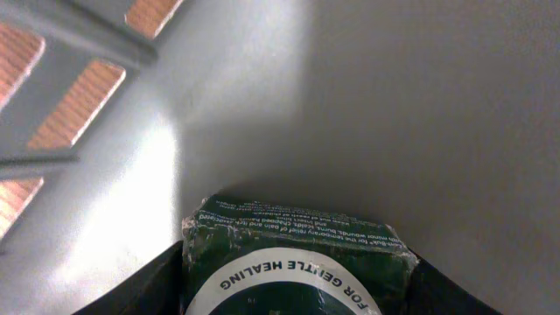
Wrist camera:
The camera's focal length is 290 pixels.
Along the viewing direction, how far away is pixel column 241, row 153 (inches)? Maybe 4.5in.
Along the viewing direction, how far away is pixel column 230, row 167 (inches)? Maybe 4.5in.
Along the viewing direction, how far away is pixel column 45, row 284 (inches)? Maybe 4.7in.
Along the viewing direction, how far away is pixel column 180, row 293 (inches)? Maybe 3.2in.
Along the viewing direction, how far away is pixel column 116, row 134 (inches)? Maybe 4.5in.
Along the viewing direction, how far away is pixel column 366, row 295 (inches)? Maybe 2.8in.
